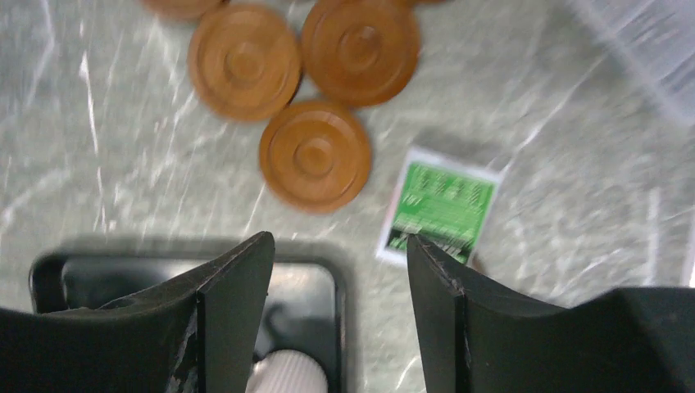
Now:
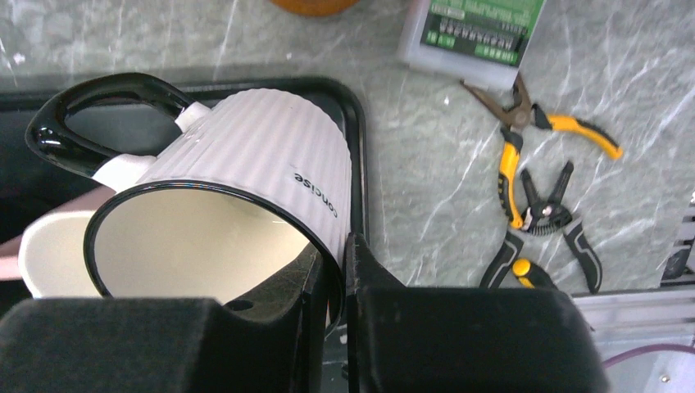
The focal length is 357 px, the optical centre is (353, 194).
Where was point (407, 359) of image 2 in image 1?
on the gripper
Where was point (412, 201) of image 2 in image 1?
[389, 354]
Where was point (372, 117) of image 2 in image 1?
[356, 285]
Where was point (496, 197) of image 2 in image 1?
hidden
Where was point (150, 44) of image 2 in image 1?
[198, 220]
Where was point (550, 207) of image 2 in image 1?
hidden
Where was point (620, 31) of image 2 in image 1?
[566, 234]
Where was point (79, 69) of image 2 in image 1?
[148, 232]
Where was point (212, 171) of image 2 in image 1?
moved
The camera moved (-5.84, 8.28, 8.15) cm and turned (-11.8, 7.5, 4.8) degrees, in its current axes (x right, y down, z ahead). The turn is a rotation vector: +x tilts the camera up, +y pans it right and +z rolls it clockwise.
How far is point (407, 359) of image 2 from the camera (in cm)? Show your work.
Same point in image 1: it moves with the camera, so can't triangulate
Depth by eye ≈ 3.0 cm
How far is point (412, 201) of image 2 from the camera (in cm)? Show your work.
Same point in image 1: (389, 354)
Lens distortion: small
Corrected for the turn = (389, 354) rotated by (11.8, -7.5, -4.8) degrees = (351, 270)
Parallax in y = 270 - 201 = 69 px
Pixels from centre = 270 - 194 = 76 px
Depth = (focal length · move down - pixels from centre · move ahead) / parallax = (357 · 8.28 - 76 · 8.15) / 69 = (2955.96 - 619.4) / 69 = 2336.56 / 69 = 33.9 cm
